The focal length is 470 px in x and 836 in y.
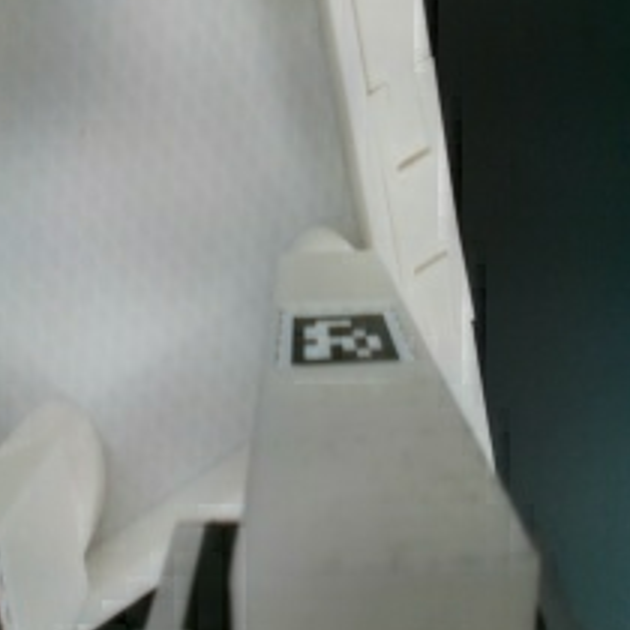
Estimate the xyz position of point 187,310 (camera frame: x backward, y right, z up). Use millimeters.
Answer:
(-177, -47, 1)

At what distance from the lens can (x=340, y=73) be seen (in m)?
0.15

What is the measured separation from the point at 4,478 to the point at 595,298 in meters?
0.21

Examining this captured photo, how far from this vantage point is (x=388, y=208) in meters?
0.15

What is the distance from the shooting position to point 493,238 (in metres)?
0.19

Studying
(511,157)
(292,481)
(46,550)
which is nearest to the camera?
(292,481)

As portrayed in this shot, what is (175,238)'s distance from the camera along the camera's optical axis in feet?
0.57

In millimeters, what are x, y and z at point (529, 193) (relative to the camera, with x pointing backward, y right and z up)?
(-186, 85, 27)

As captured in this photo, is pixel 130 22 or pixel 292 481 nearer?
pixel 292 481

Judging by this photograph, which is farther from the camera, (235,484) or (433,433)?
(235,484)

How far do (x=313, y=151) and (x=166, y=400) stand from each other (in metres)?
0.08

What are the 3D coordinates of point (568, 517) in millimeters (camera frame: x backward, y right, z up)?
(-204, 109, -49)

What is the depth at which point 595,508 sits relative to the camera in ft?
0.67

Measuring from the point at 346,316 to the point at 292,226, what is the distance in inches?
3.48

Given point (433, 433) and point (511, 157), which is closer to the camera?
point (433, 433)

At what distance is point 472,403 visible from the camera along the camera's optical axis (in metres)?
0.16

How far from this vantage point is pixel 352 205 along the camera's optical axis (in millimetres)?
178

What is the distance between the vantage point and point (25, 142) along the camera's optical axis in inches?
6.48

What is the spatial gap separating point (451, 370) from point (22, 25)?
0.520 ft

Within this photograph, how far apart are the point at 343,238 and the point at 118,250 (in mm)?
81

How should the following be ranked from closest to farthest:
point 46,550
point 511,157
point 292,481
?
1. point 292,481
2. point 46,550
3. point 511,157

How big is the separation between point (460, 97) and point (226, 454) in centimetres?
11.8

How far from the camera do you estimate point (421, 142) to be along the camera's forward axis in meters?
0.15
